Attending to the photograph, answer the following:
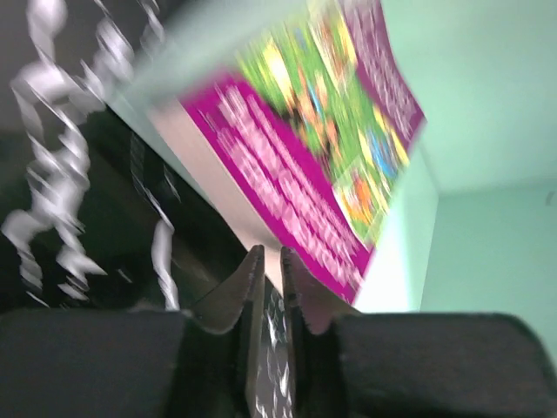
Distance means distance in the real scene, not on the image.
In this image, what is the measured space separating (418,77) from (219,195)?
0.262 m

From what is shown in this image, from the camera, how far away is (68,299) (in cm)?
12.8

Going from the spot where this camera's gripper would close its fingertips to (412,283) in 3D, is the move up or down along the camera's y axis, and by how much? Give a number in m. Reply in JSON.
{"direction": "down", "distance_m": 0.052}

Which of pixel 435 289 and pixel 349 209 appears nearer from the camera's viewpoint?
pixel 349 209

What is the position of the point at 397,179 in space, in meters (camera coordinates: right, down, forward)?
(0.081, -0.022, 0.233)

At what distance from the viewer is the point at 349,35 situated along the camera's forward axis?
20.9cm

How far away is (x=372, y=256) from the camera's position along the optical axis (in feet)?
0.639

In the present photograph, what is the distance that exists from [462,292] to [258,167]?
0.955ft

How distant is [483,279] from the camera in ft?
1.098

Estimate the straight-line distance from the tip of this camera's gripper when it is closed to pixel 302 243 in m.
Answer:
0.015

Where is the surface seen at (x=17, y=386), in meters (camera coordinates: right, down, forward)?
(-0.023, 0.015, 0.029)

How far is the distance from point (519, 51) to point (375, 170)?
0.181m

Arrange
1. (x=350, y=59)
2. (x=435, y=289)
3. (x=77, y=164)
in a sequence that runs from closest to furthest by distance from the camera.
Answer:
(x=77, y=164), (x=350, y=59), (x=435, y=289)

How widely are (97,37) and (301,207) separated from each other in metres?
0.116

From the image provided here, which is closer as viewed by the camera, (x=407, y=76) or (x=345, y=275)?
(x=345, y=275)

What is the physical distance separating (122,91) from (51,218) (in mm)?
61

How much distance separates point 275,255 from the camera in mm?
156

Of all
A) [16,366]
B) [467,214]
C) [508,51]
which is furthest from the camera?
[467,214]

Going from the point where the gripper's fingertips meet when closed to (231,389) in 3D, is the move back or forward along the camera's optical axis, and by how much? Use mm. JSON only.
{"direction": "back", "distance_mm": 90}

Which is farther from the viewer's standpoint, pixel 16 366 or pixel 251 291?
pixel 251 291

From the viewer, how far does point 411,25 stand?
28.4cm

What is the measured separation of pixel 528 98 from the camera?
30.0cm

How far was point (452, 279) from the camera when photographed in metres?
0.351

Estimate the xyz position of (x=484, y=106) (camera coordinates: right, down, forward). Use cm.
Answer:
(19.5, -10.0, 31.9)

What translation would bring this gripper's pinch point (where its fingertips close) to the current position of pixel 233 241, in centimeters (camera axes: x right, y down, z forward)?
(-2.5, -0.2, 4.6)

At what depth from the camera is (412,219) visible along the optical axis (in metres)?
0.355
